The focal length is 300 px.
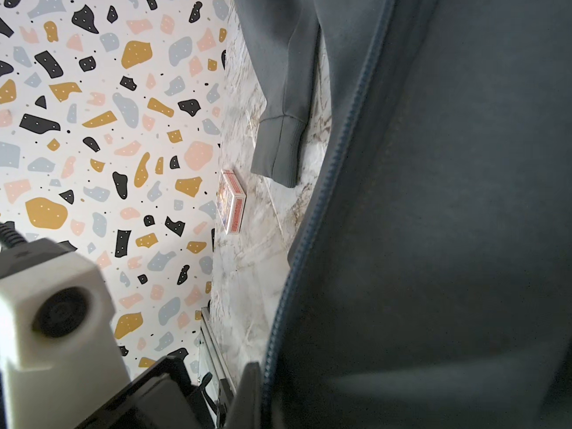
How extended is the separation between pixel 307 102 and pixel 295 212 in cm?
8.9

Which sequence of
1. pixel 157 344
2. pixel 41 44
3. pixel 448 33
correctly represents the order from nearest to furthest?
pixel 448 33
pixel 41 44
pixel 157 344

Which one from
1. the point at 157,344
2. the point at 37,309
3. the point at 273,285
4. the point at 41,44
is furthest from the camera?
the point at 157,344

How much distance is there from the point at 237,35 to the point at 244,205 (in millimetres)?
270

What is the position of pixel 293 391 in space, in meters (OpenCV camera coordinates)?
(0.002, 0.045, 0.082)

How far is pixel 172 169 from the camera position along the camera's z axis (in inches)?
22.97

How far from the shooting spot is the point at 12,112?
47.0cm

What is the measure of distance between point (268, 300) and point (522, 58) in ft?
0.940

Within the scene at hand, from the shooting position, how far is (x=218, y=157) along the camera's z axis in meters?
0.616

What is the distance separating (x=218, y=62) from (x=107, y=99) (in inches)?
8.82

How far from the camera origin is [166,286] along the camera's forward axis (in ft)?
1.994

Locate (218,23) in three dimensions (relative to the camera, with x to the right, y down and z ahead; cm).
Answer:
(-13.8, -36.2, 58.0)

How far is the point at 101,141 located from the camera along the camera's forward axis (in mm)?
528

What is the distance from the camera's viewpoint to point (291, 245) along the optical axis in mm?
274

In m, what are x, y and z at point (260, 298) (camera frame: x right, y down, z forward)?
(-0.031, 0.090, 0.337)

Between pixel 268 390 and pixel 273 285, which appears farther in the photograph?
pixel 273 285

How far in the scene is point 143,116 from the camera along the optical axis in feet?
1.806

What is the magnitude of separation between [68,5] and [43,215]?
34.8 centimetres

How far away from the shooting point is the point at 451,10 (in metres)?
0.073

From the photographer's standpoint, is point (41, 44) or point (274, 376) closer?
point (274, 376)

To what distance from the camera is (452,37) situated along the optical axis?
2.87 inches

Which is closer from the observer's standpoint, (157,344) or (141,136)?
(141,136)

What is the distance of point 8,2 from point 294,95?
0.557m
